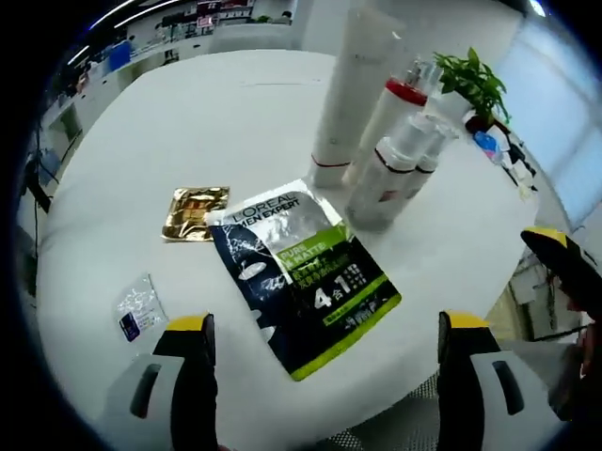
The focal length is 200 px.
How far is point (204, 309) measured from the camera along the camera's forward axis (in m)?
0.13

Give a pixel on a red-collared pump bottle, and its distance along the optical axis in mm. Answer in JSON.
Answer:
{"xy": [390, 114], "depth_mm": 150}

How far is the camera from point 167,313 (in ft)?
0.38

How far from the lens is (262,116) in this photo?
0.27 m

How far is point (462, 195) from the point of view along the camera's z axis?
294 millimetres

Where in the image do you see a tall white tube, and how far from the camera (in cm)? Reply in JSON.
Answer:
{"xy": [345, 94], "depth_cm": 12.4}

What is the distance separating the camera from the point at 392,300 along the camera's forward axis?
0.17 meters

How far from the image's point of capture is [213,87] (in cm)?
30.6

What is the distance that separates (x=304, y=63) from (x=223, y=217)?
661mm

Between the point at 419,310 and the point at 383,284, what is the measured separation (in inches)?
2.01

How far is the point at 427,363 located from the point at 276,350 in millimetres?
143

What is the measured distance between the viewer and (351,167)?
219mm

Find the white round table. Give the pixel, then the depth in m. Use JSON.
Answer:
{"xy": [188, 113], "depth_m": 0.244}

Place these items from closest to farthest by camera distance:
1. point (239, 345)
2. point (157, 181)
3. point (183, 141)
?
point (239, 345)
point (157, 181)
point (183, 141)

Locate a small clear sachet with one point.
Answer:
(138,309)

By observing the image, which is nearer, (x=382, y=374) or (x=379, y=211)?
(x=382, y=374)

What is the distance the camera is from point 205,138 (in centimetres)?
21.9

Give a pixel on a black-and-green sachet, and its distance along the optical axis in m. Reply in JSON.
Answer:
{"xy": [301, 276], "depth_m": 0.156}

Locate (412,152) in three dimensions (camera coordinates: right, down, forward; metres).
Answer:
(0.064, -0.054, 0.120)

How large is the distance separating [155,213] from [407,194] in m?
0.25

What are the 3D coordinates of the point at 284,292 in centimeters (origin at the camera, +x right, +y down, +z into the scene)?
(-2.8, 4.8, 14.7)

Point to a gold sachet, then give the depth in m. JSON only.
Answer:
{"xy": [195, 212], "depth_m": 0.164}

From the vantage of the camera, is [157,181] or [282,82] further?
[282,82]
